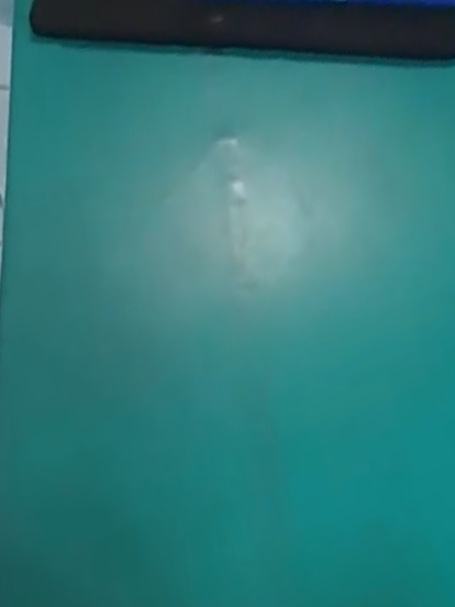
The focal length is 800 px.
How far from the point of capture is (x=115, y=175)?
1.418 ft

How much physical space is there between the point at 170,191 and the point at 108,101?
6.6cm

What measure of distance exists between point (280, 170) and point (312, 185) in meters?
0.020

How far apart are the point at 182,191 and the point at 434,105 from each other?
150 millimetres

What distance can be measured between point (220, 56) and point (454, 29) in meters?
0.137

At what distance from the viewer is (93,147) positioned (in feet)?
1.419

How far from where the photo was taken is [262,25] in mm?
461

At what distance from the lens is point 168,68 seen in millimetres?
461

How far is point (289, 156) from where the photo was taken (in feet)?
1.444

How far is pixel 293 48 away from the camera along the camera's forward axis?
464 millimetres

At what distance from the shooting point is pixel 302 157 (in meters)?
0.438

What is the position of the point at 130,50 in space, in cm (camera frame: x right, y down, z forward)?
(-5.6, -14.8, 47.5)

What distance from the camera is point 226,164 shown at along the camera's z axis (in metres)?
0.434

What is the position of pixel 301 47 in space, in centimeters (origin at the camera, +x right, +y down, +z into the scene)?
(4.3, -14.9, 46.5)

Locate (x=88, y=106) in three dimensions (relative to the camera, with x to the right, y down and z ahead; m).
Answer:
(-0.076, -0.108, 0.445)

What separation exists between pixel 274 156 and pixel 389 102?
0.239ft

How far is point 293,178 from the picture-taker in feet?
1.429
